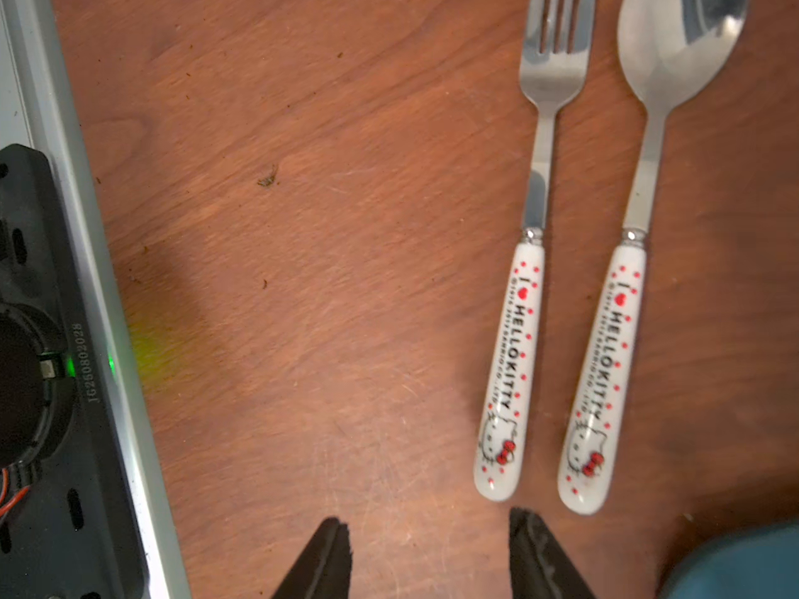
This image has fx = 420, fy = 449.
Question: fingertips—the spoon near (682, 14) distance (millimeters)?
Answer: ~161 millimeters.

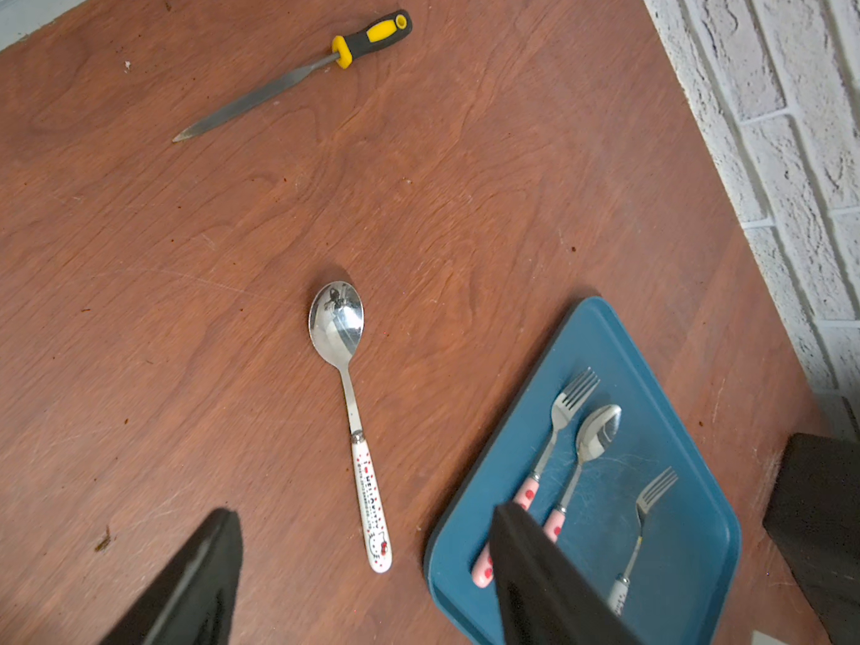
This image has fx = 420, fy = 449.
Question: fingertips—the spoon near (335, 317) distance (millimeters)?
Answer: ~166 millimeters.

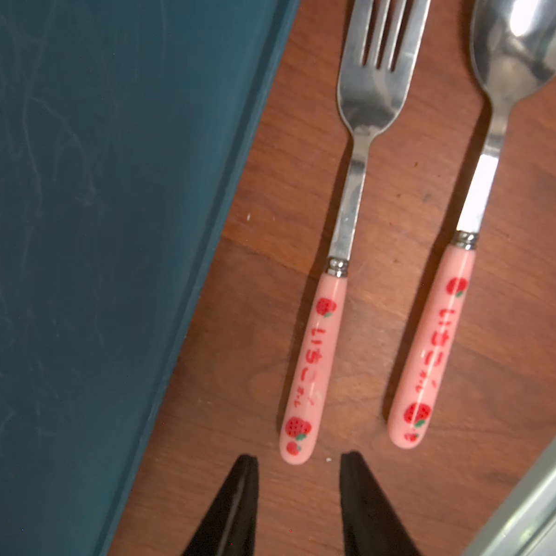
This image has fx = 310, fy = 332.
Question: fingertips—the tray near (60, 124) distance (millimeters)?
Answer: ~132 millimeters.

